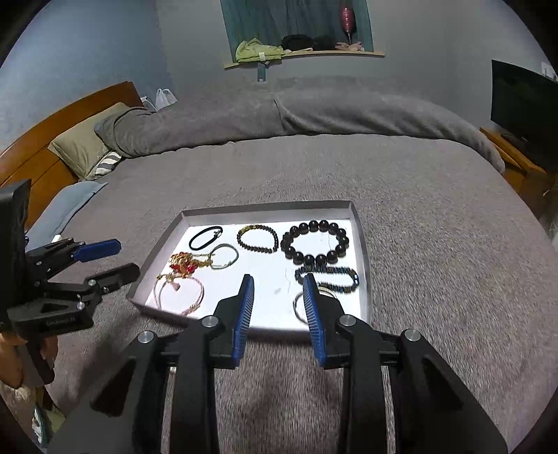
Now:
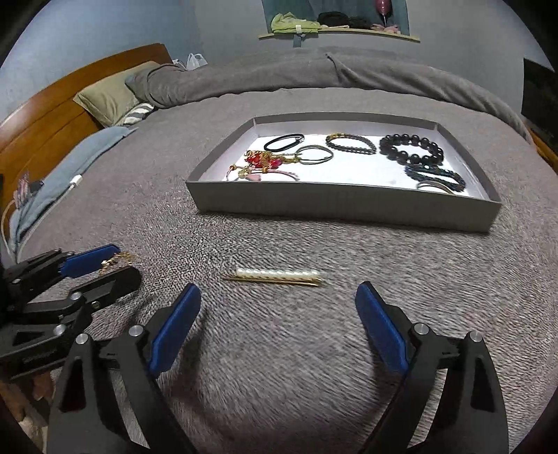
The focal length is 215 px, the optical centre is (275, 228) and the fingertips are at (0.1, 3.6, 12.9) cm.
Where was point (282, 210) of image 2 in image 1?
[186, 323]
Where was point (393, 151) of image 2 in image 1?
[290, 251]
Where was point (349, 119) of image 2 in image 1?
[262, 209]
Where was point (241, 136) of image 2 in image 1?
[171, 232]
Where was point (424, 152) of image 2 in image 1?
[326, 244]
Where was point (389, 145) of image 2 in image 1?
[289, 242]
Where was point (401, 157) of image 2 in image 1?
[295, 257]
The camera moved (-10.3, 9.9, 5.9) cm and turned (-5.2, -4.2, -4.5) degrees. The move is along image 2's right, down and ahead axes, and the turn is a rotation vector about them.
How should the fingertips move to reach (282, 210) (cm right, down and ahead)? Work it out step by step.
In image 1: (186, 323)
Lens distortion: too large to triangulate
Estimated depth ≈ 17.5 cm
Right of the camera = (x − centre x) × depth ÷ focal length = (282 − 275) × 17.5 ÷ 215 = 0.6 cm
Down from the camera = (y − centre y) × depth ÷ focal length = (210 − 228) × 17.5 ÷ 215 = -1.5 cm
Offset = (right, down, depth) − fingertips = (0.6, -1.5, 17.5) − (0.1, 3.6, 12.9) = (0.5, -5.1, 4.6) cm
Between the fingers? no
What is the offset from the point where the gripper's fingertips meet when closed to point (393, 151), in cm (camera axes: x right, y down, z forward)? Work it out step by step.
In image 1: (290, 251)
Lens distortion: too large to triangulate
Estimated depth ≈ 21.7 cm
Right of the camera ≈ 14.1 cm
Down from the camera ≈ -9.3 cm
Offset = (right, down, depth) − fingertips = (14.1, -9.3, 21.7) − (0.1, 3.6, 12.9) = (14.0, -12.9, 8.8) cm
Between the fingers? no
